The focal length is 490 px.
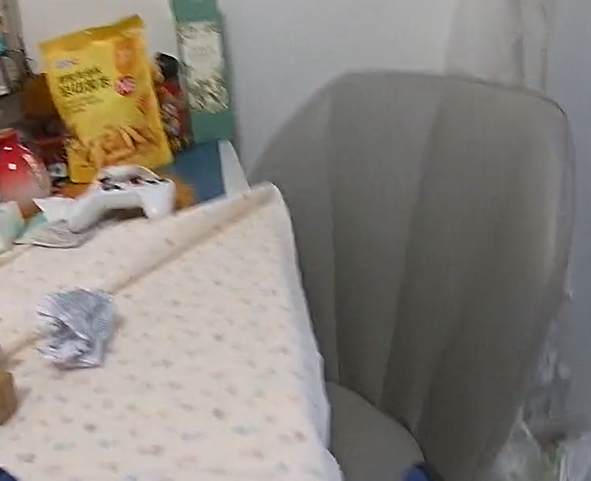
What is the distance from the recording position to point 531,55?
99.2 centimetres

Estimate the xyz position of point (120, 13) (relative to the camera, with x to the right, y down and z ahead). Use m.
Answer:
(-0.345, -0.506, 0.924)

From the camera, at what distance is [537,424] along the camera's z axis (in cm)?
98.0

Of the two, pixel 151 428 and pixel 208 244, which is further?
pixel 208 244

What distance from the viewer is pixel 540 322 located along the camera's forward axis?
1.349 ft

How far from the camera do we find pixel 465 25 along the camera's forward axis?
1030 millimetres

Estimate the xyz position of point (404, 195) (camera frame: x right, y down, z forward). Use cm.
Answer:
(14.5, -6.1, 63.2)

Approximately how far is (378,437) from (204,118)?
692 mm

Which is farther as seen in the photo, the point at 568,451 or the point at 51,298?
the point at 568,451

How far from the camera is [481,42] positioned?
1038mm

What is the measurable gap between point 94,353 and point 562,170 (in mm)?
467

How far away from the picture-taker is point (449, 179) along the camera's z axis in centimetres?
57.4

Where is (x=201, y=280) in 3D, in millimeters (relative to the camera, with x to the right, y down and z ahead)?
(-91, 38, 465)

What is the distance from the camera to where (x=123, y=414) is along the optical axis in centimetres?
30.3

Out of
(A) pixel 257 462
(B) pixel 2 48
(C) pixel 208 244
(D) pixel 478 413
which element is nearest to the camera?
(A) pixel 257 462

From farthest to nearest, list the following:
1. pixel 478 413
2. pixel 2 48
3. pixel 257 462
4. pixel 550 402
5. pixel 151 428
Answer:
1. pixel 550 402
2. pixel 2 48
3. pixel 478 413
4. pixel 151 428
5. pixel 257 462

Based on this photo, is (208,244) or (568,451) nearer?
(208,244)

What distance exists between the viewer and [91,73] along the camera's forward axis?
2.523ft

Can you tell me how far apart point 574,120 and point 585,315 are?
0.435 metres

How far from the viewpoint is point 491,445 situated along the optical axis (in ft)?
1.508

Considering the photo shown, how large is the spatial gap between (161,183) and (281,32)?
0.562 m

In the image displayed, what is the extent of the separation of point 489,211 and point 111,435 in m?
0.440

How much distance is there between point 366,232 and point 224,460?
0.451 meters
